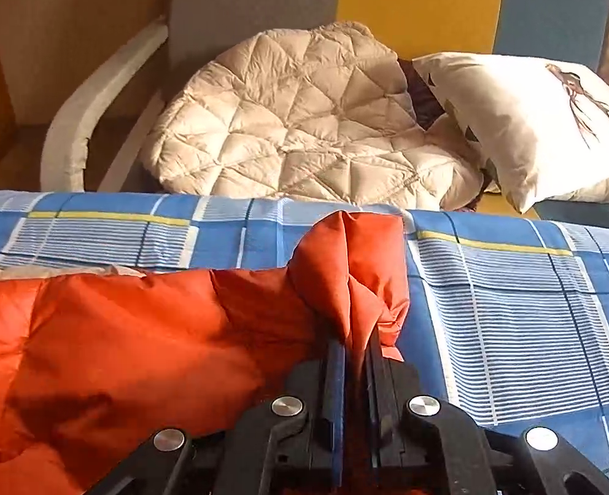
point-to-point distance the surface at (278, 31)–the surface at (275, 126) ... 7.4 in
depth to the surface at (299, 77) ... 23.9 in
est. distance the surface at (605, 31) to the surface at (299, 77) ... 35.4 in
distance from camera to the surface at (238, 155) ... 20.5 in
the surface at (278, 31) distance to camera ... 23.5 in
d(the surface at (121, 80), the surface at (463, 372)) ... 24.9 in
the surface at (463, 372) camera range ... 8.6 in
